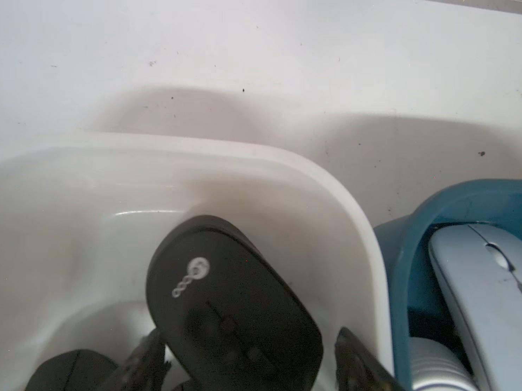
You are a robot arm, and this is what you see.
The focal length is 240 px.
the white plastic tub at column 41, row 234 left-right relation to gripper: left
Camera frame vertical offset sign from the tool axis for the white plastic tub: up
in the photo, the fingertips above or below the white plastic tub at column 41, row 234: below
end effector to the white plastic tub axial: 3 cm
